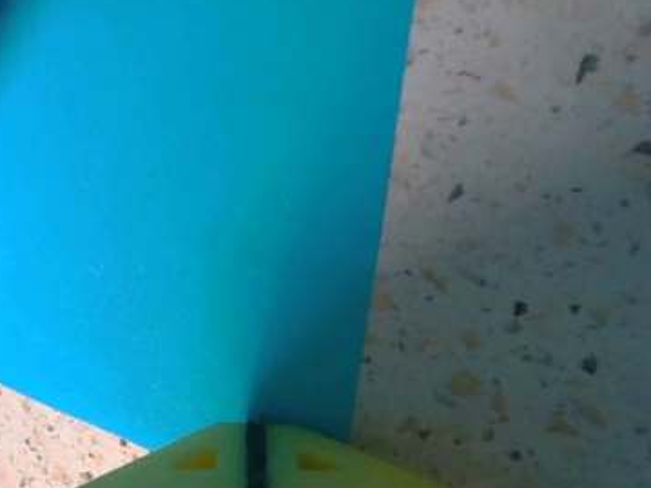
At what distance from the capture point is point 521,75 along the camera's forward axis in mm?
68

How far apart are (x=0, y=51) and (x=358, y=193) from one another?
51 mm

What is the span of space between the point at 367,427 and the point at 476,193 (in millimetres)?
32

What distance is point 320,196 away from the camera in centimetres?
7.9

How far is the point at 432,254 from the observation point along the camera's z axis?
3.03 inches

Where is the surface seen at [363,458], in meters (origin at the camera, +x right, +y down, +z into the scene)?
(0.004, 0.024, 0.082)

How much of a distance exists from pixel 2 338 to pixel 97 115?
4.4cm

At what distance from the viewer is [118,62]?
8.2 centimetres

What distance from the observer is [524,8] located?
2.58 inches

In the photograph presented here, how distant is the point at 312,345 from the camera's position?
8.7cm

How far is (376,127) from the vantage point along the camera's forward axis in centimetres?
7.4

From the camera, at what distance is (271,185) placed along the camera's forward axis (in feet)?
0.27

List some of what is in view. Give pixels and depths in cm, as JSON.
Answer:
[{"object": "flat paper", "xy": [142, 158], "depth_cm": 8.6}]

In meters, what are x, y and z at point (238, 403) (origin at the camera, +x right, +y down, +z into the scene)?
(-0.012, 0.021, 0.094)
